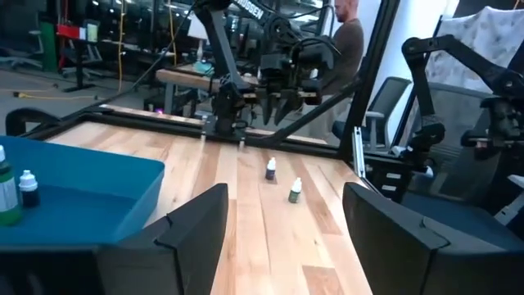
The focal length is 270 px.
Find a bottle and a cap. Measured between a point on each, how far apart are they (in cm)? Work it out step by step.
Bottle: at (297, 184), depth ≈ 49.8 cm
Cap: at (28, 184), depth ≈ 34.2 cm
Offset in the image plane ≈ 37.0 cm
Depth offset = 49.8 − 34.2 = 15.6 cm
Distance = √(offset in the image plane² + depth offset²) = √(37.0² + 15.6²) = 40.2 cm
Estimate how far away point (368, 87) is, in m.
0.72
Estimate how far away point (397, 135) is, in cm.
288.7
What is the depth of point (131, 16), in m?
3.89
